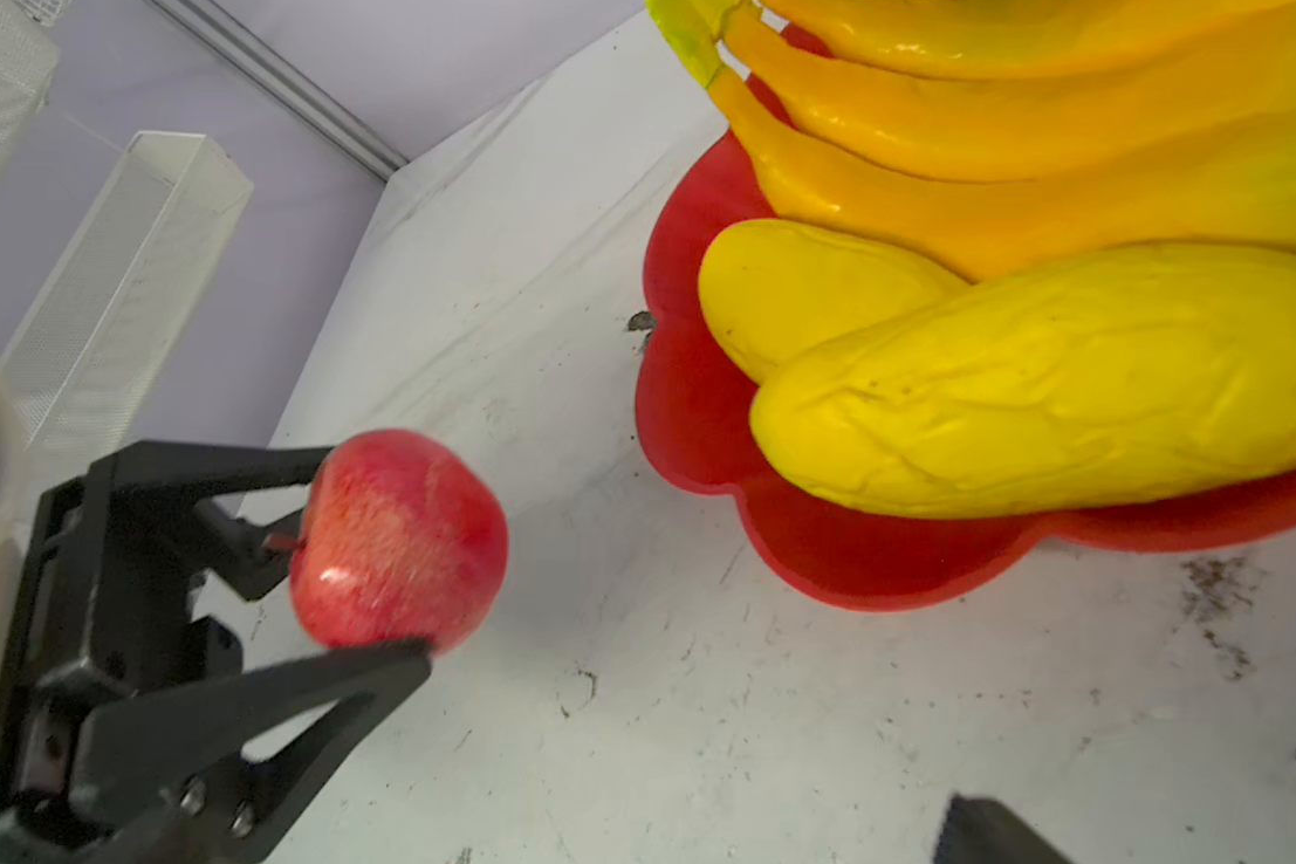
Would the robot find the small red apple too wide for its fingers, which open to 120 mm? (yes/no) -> no
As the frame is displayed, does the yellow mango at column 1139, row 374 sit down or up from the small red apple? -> up
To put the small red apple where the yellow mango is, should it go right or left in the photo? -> right
